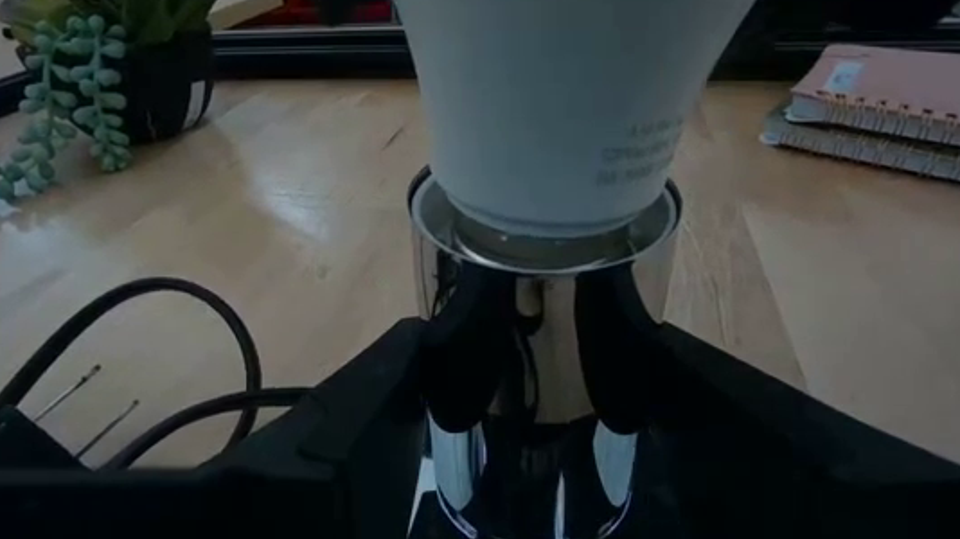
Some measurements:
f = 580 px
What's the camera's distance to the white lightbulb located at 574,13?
~0.059 m.
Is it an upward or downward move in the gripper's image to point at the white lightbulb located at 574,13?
Up.
